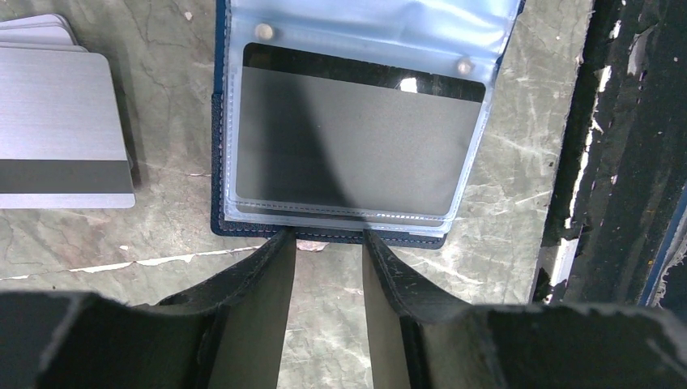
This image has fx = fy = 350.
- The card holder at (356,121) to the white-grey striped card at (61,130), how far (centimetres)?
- 10.0 centimeters
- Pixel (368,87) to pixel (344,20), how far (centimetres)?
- 2.2 centimeters
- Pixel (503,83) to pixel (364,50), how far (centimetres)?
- 6.2 centimeters
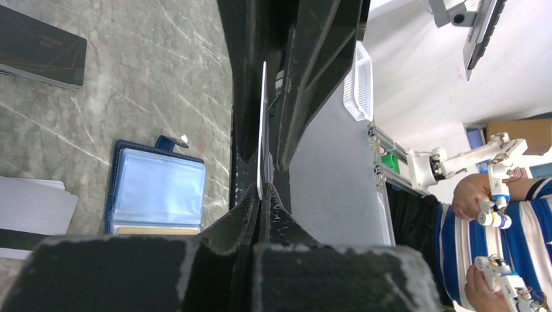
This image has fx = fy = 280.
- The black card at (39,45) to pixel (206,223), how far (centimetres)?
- 23.8 centimeters
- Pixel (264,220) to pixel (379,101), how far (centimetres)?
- 163.4 centimeters
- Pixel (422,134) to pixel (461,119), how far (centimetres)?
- 28.1 centimeters
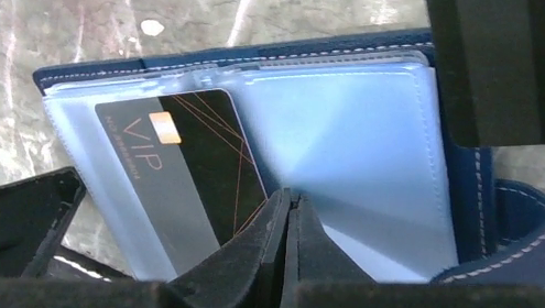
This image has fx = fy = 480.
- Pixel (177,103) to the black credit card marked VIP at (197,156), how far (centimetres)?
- 1.9 centimeters
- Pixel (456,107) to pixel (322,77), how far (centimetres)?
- 3.4 centimeters
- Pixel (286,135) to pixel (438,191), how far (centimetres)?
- 4.4 centimeters
